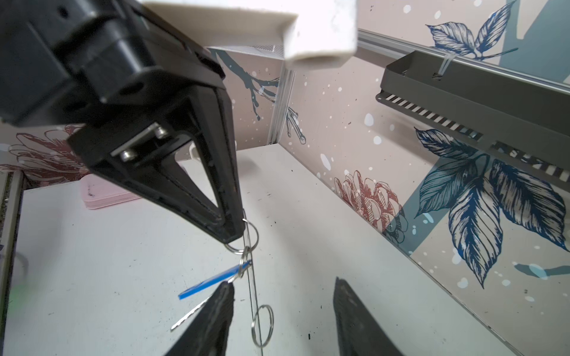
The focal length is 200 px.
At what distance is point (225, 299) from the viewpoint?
8.0 centimetres

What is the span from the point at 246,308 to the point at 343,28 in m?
0.406

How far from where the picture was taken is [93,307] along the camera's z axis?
0.309 meters

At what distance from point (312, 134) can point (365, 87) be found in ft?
0.795

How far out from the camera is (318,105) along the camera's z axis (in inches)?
28.10

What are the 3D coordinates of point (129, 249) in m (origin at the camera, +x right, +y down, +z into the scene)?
(-0.300, 0.135, 0.387)

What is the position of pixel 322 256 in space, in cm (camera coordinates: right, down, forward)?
(9.2, 18.3, 48.1)

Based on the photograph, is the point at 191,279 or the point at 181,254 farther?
the point at 181,254

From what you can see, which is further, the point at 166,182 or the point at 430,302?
the point at 430,302

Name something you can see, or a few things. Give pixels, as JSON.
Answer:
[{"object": "edge-on keyring", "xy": [251, 286]}]

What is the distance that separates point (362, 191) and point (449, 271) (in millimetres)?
286

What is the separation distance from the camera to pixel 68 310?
300 millimetres

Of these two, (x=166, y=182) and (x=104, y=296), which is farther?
(x=104, y=296)

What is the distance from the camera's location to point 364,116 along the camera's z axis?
60.2cm

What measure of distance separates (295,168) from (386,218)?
0.337 m

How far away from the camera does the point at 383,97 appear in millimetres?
419

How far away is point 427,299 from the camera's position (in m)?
0.459

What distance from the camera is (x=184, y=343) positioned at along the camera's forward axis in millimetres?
60
